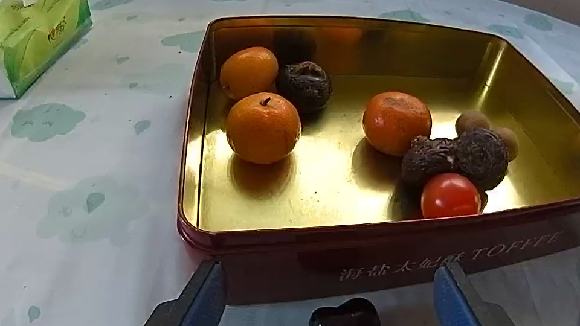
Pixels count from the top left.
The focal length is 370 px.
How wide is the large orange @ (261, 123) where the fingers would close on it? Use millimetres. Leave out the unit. 40
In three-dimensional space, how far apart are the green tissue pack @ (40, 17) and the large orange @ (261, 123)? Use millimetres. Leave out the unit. 253
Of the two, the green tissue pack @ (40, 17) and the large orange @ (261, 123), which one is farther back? green tissue pack
